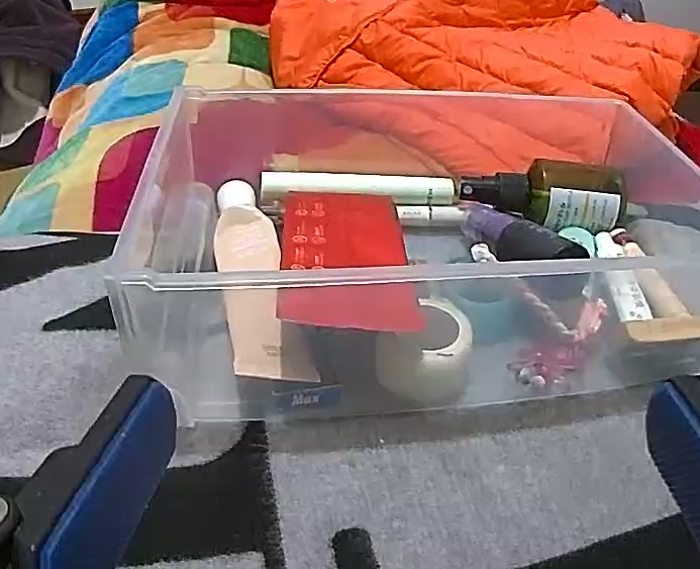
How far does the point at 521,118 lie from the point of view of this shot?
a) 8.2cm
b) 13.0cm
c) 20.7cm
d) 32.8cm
d) 32.8cm
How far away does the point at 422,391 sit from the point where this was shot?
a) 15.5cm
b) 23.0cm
b) 23.0cm
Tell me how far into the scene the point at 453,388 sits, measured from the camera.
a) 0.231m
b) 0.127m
a) 0.231m
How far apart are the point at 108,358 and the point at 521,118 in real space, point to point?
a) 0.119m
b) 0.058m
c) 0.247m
c) 0.247m
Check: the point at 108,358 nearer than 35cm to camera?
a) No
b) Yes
b) Yes
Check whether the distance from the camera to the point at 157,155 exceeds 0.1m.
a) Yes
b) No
a) Yes
